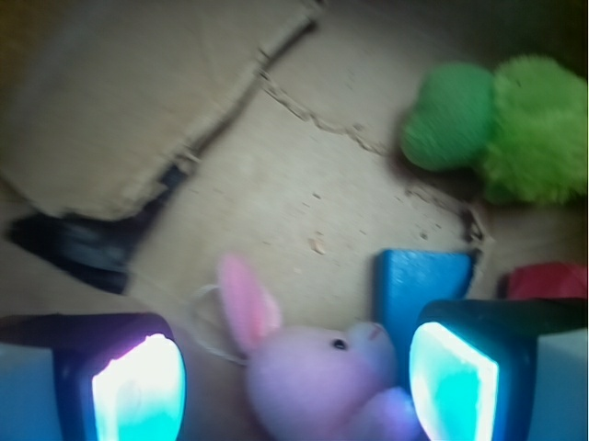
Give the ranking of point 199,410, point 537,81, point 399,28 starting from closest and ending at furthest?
point 537,81
point 199,410
point 399,28

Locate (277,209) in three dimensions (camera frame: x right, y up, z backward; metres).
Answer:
(-0.001, 0.006, -0.121)

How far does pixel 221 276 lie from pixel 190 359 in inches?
1.29

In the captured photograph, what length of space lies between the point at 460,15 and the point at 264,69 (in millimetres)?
91

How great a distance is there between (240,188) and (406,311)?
76mm

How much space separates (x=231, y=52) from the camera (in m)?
0.131

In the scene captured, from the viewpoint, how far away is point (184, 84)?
5.07 inches

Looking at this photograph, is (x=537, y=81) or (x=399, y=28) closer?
(x=537, y=81)

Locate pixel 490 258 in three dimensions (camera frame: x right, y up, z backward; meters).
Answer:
(0.080, -0.013, -0.111)

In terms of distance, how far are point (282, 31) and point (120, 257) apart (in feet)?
0.382

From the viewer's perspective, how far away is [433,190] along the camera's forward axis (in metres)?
0.120

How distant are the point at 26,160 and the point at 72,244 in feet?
0.160

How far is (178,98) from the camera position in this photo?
0.127m

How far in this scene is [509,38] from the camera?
121 mm

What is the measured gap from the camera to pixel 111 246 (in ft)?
0.368

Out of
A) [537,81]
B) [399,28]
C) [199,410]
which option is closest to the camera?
[537,81]

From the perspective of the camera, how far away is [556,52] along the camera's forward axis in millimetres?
115

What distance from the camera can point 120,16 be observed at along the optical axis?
13.7 cm

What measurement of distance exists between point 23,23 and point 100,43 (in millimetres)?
38

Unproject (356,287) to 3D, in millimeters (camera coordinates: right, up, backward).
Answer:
(29, -24, -115)

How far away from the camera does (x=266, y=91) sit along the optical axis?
0.128 meters

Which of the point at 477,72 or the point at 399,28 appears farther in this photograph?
the point at 399,28

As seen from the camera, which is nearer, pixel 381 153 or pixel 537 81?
pixel 537 81
